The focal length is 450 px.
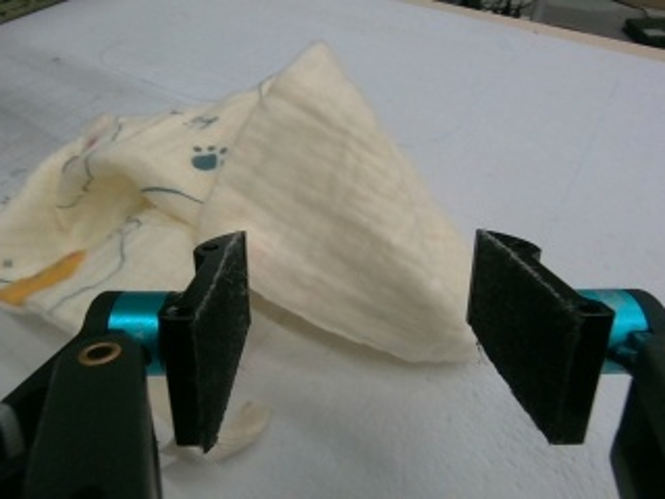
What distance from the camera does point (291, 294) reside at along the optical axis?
0.16m

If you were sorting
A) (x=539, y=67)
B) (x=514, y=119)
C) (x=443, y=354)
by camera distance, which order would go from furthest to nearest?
(x=539, y=67) > (x=514, y=119) > (x=443, y=354)

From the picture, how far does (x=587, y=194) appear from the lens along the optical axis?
235mm

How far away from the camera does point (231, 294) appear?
0.289 ft

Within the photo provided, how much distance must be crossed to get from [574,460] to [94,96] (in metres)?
0.33

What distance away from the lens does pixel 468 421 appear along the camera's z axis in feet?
0.51

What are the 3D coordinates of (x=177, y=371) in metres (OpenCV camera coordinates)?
(-0.024, 0.019, 0.070)

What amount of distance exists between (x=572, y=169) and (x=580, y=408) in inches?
8.25

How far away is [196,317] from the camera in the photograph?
71 millimetres

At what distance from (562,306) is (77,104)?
321 millimetres

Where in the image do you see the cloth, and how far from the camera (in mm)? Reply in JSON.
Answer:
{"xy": [321, 208], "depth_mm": 149}

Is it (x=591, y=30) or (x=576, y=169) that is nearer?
(x=576, y=169)

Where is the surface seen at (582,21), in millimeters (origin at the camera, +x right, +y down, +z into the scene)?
(1073, -978, 1971)

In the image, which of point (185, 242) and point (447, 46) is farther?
point (447, 46)

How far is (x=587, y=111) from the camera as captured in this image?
0.946 ft

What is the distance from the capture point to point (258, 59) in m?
0.34

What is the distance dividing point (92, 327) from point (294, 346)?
0.11m

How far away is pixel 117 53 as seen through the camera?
345mm
